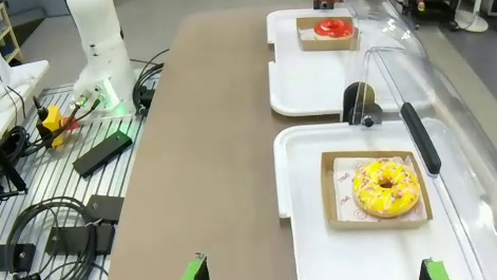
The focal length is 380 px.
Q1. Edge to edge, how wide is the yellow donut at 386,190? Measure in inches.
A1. 3.7 in

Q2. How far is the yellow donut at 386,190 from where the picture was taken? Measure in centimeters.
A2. 52.1 cm

